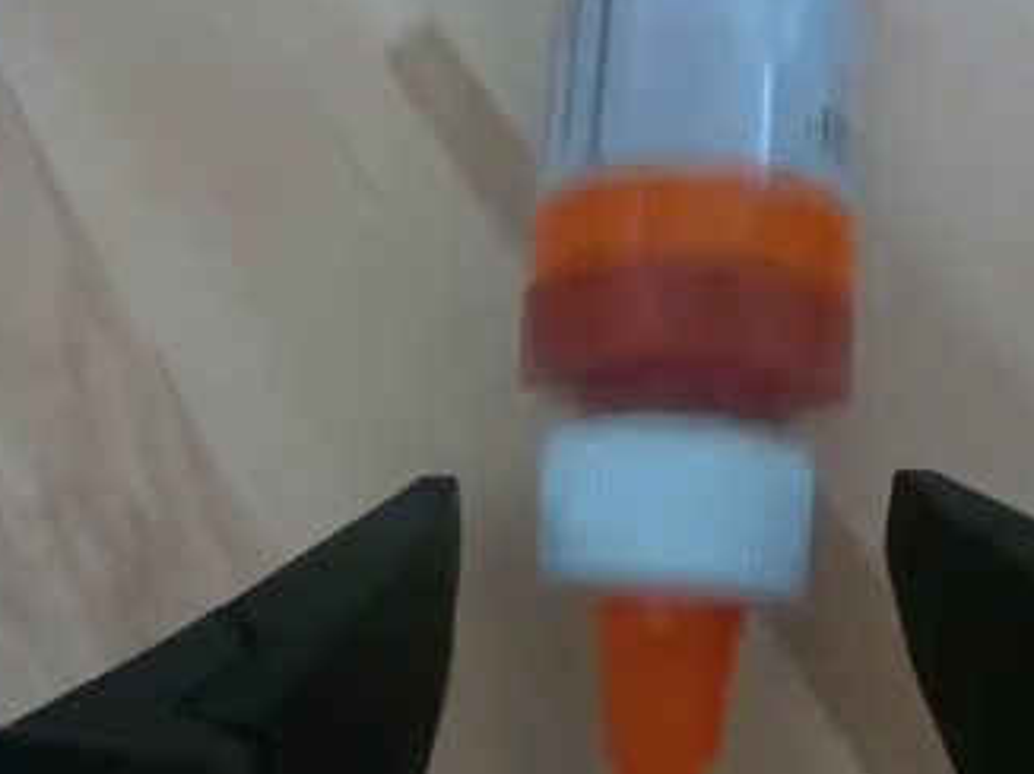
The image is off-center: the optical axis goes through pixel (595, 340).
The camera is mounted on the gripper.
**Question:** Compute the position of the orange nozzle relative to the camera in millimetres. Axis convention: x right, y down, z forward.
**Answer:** (7, 27, 94)

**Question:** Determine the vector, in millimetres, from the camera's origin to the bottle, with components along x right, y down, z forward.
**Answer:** (9, -4, 96)

